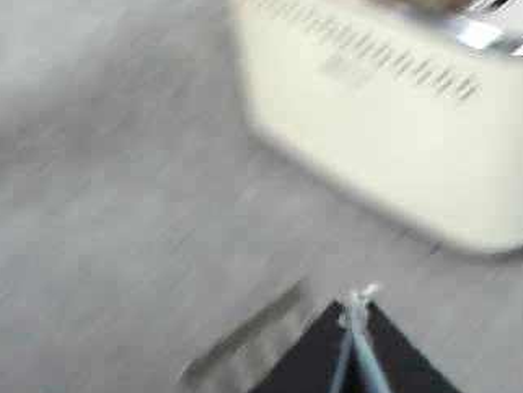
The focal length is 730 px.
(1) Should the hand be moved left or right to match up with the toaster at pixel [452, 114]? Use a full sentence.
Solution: The toaster lies to the gripper's right.
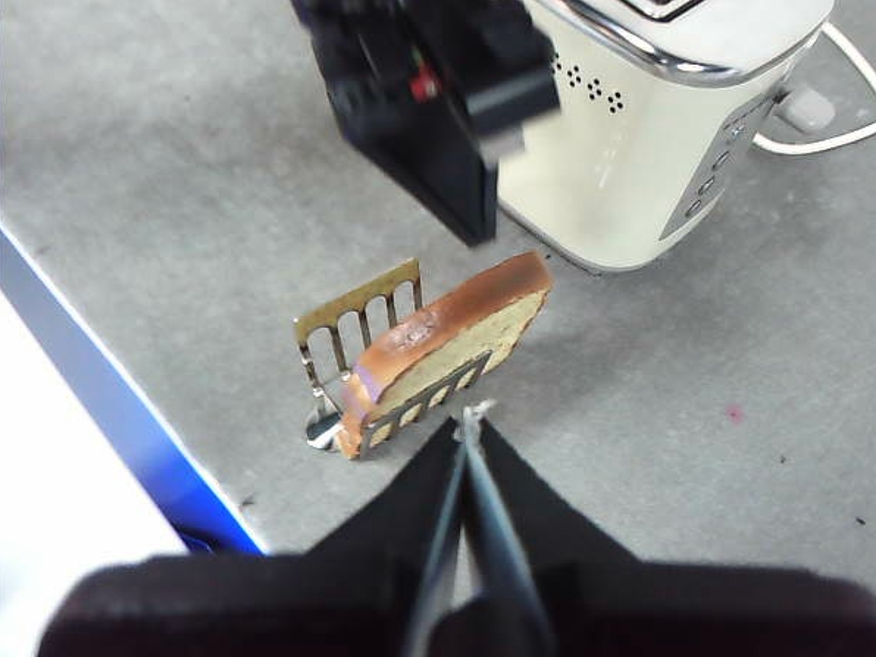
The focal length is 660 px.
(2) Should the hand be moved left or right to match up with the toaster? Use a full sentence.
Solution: The toaster lies to the gripper's right.
